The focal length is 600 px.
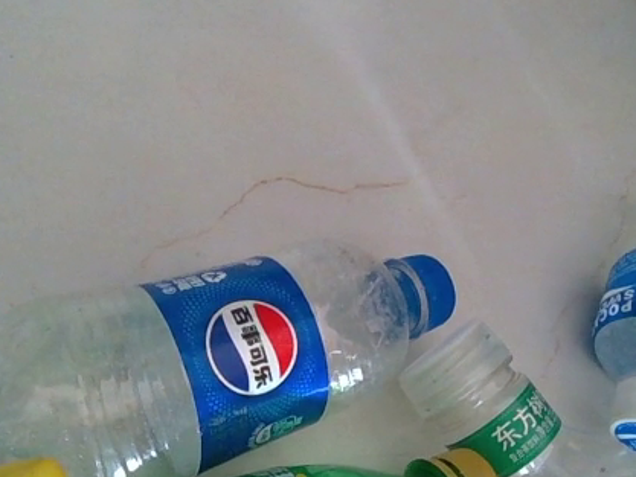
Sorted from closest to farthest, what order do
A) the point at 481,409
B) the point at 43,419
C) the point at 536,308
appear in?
1. the point at 43,419
2. the point at 481,409
3. the point at 536,308

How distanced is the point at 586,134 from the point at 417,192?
0.141 m

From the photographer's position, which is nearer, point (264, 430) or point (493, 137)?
point (264, 430)

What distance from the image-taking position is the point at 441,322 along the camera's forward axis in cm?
22.6

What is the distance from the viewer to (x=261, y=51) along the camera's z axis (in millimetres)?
286

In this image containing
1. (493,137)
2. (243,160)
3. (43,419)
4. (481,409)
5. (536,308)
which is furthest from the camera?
(493,137)

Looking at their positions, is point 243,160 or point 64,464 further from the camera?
point 243,160

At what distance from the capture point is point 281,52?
0.290m

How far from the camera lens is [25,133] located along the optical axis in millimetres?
227

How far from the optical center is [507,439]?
196 millimetres

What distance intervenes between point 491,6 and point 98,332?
32.0 centimetres

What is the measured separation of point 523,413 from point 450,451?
0.028m

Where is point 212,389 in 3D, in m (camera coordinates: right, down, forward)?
(-0.027, 0.040, 0.157)

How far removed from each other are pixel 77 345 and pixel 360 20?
9.29 inches

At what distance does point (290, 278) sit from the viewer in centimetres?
18.2

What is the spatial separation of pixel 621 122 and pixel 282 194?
0.810 ft

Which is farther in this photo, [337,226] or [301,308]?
[337,226]

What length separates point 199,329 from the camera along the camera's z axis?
16.1cm

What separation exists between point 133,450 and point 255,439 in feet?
0.118

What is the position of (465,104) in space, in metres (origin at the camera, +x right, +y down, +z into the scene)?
(0.081, -0.073, 0.325)

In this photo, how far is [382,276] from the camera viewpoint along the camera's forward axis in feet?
0.652

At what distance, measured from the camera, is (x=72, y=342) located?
0.150 metres

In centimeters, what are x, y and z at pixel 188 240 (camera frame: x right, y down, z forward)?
(-4.9, 0.1, 23.2)
